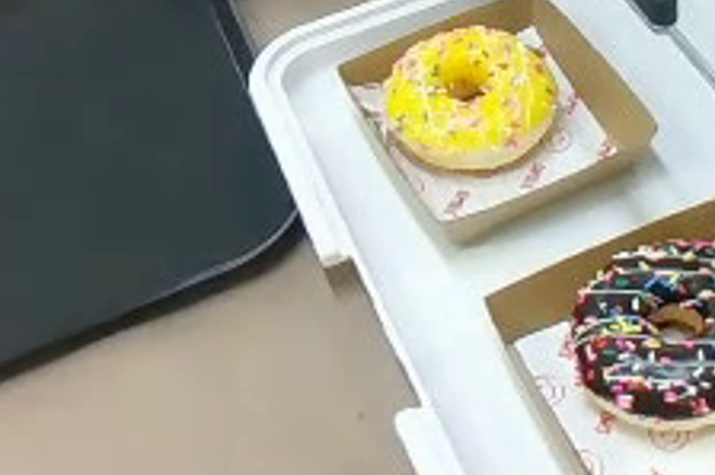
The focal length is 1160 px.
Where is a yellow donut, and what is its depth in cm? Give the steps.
Position in the image: (467, 94)
Opposite edges: (387, 98), (556, 98)
Size in pixels = 556 - 387 = 169 px
Real size ≈ 9.3 cm
Depth = focal length × real size / size in pixels = 1160 × 9.3 / 169 = 63.8 cm
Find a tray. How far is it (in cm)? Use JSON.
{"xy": [71, 173], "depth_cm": 68.9}
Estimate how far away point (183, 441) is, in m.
0.54
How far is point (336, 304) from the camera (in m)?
0.58
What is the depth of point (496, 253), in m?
0.58
